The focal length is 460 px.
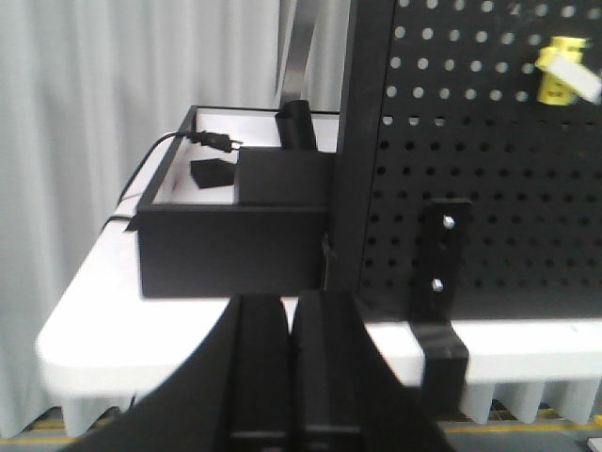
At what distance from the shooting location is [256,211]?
1.055 feet

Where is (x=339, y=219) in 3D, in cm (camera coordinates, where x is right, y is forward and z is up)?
(3.1, 29.4, -0.9)

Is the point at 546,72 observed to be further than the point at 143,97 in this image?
No

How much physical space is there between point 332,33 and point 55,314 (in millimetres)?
819

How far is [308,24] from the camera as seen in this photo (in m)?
0.647

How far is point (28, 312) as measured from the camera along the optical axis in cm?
111.7

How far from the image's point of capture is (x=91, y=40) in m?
0.911

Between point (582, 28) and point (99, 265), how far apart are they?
374mm

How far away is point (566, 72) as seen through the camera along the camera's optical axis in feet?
0.846

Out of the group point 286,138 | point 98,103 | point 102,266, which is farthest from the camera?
point 98,103

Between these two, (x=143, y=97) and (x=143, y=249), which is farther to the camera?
(x=143, y=97)

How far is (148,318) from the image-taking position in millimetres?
321

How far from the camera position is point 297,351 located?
3.47 inches

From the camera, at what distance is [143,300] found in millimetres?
338

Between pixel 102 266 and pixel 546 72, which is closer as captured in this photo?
pixel 546 72

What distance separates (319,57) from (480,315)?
76.4 centimetres

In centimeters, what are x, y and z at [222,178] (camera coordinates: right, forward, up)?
(-7.5, 50.9, 3.0)

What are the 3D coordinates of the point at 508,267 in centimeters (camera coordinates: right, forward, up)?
(14.9, 32.0, -4.3)

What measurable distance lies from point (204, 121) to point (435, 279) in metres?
0.485

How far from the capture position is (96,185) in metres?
1.018

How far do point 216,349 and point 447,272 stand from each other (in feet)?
0.843

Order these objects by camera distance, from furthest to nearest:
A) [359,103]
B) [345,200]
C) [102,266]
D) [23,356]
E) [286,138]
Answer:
[23,356] > [286,138] > [102,266] > [345,200] > [359,103]

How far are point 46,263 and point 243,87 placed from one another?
1.915 feet
